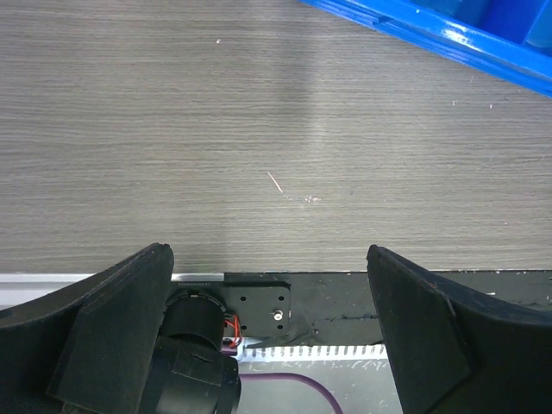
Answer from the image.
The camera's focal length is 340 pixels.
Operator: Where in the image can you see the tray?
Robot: (x=448, y=29)
